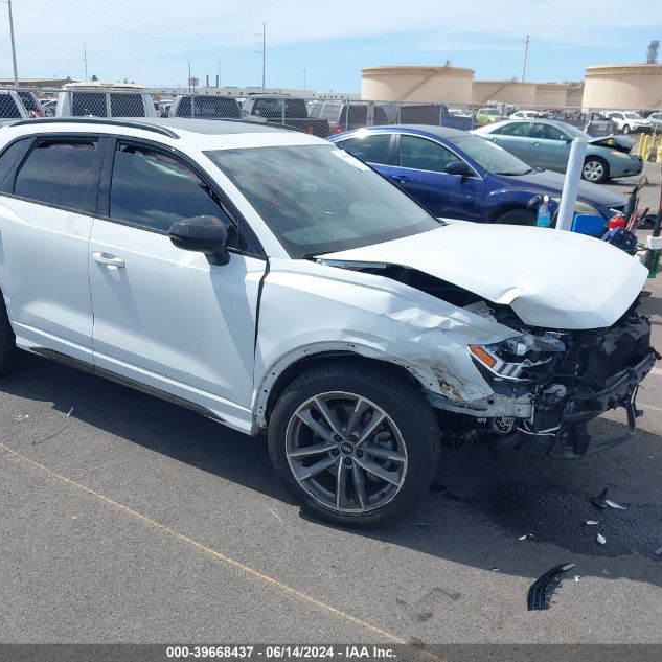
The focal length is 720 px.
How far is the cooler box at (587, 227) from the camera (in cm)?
634.8
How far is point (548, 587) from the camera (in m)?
3.151
